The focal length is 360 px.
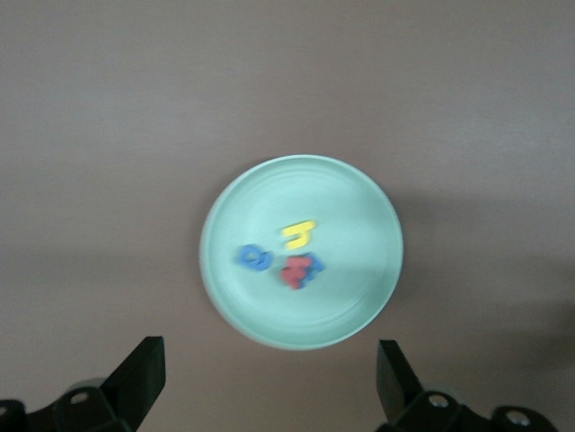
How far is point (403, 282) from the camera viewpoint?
0.40 meters

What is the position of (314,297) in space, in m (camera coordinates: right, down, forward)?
(0.029, 0.088, 0.390)

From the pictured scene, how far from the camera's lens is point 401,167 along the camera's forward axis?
37.6cm

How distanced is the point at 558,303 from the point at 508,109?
0.757ft

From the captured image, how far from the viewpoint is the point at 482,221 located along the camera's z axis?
38.8cm

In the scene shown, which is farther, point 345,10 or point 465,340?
point 465,340

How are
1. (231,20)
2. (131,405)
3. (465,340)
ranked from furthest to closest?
(465,340)
(231,20)
(131,405)

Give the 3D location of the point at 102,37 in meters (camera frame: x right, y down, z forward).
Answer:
(-0.175, -0.169, 0.346)

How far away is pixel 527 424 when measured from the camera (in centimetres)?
9.0

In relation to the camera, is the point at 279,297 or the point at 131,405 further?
the point at 279,297

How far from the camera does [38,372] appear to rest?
0.40 m

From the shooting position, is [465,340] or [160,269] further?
[465,340]

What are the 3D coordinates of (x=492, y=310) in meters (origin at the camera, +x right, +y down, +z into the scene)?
(0.235, 0.108, 0.405)

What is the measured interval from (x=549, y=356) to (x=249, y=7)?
50.9 cm

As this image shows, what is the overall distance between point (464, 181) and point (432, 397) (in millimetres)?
325

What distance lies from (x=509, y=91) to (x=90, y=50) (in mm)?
419

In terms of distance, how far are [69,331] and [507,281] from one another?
487 mm

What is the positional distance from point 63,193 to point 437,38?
0.41m

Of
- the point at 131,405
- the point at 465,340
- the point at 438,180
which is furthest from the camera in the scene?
the point at 465,340

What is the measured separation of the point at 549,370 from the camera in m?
0.42

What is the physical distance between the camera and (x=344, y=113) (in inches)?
14.39

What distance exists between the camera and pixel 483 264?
396 mm

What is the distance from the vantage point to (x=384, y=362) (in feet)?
0.44
